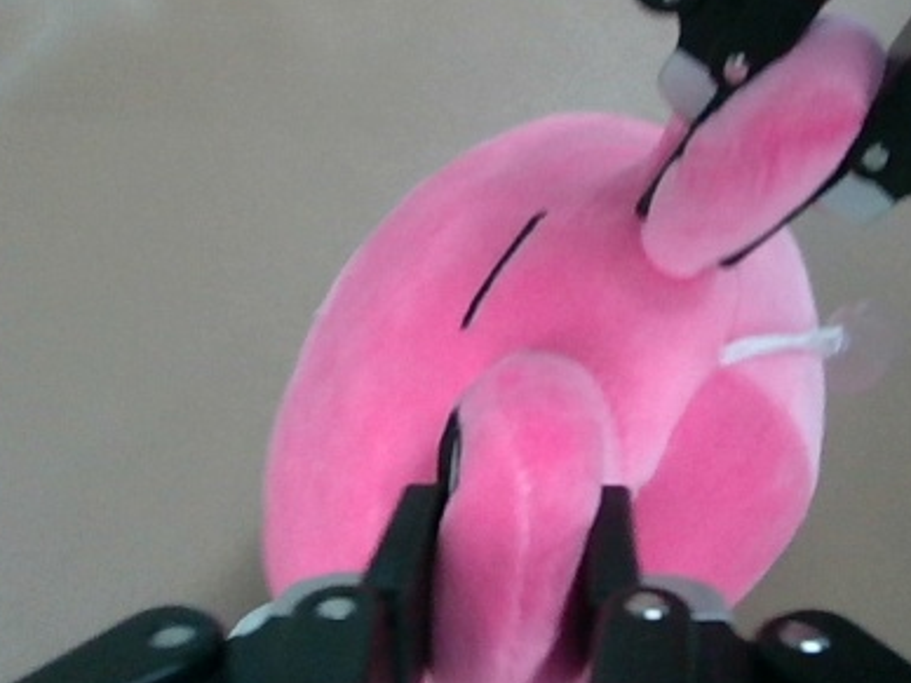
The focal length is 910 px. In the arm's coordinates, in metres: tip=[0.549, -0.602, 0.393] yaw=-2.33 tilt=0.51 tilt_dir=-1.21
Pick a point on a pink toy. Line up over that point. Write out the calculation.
Pink toy: pixel (590, 332)
Where the gripper would land: (514, 579)
Gap right in the picture ≈ 0.014 m
Gap up in the picture ≈ 0.045 m
Picture right, in the arm's axes = (cos(yaw), sin(yaw)) = (cos(-2.33), sin(-2.33)) = (-0.688, -0.725)
Picture up, in the arm's axes = (-sin(yaw), cos(yaw)) = (0.725, -0.688)
Move = gap right · picture right + gap up · picture up = 0.014 · (-0.688, -0.725) + 0.045 · (0.725, -0.688) = (0.023, -0.041) m
New position = tip + move = (0.549, -0.602) + (0.023, -0.041) = (0.572, -0.643) m
Length of the move = √(0.023² + (-0.041)²) = 0.047 m
Lined up before moving (within 0.02 m)? 0.047 ≥ 0.02, so no
